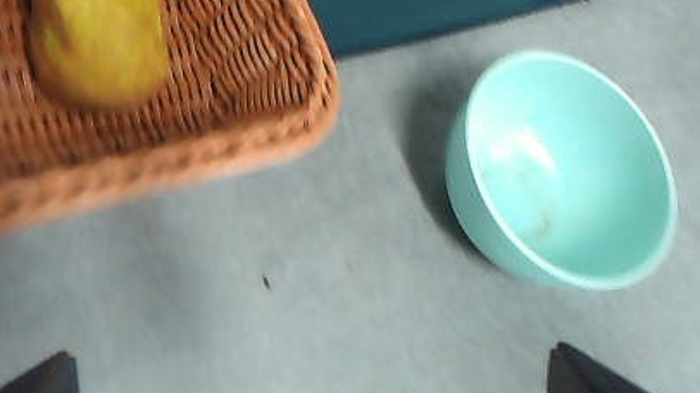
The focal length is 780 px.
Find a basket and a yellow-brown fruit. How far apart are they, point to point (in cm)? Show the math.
Basket: at (269, 93), depth ~ 34.6 cm
Yellow-brown fruit: at (100, 19), depth ~ 30.7 cm
Gap across the image ~ 6.8 cm
Depth gap = 34.6 - 30.7 = 3.9 cm
Distance = sqrt(gap across the image**2 + depth gap**2) = sqrt(6.8**2 + 3.9**2) = 7.8 cm
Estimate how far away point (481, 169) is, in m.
0.425
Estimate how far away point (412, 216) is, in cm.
40.1
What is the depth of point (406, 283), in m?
0.385
